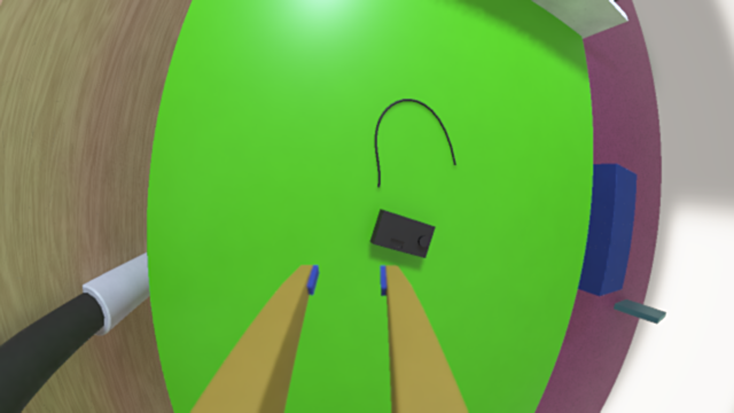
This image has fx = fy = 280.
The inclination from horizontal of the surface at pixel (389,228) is 0 deg.
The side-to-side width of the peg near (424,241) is 1.6cm.
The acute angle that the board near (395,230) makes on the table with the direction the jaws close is 19 deg.
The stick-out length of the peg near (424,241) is 0.7cm.
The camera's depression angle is 74 deg.
